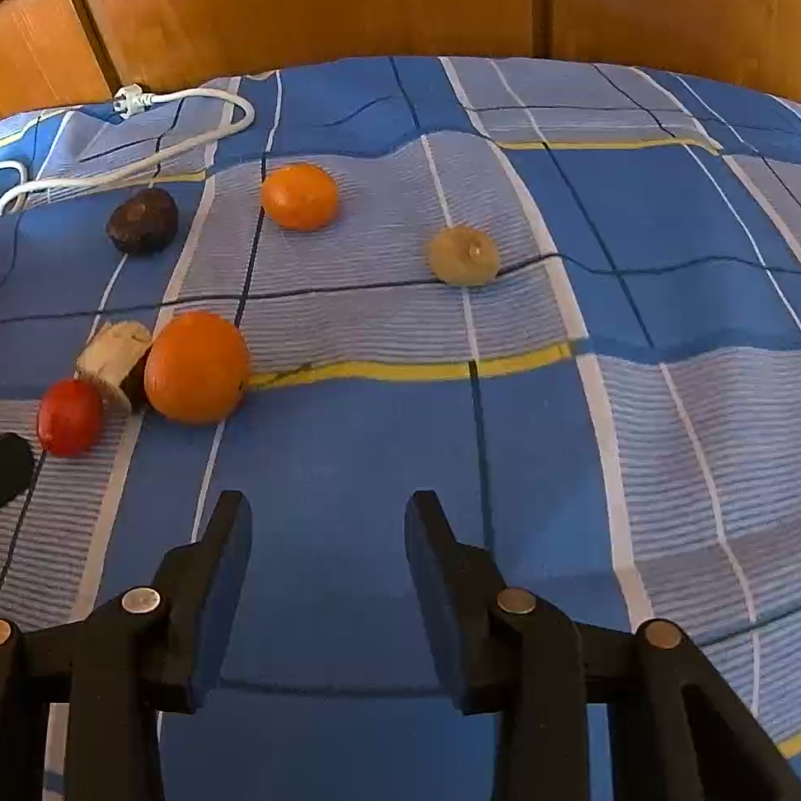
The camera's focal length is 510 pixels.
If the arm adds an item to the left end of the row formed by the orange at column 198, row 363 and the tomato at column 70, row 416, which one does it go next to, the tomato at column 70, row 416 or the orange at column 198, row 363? the tomato
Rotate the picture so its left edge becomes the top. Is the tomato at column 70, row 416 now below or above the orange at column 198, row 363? above
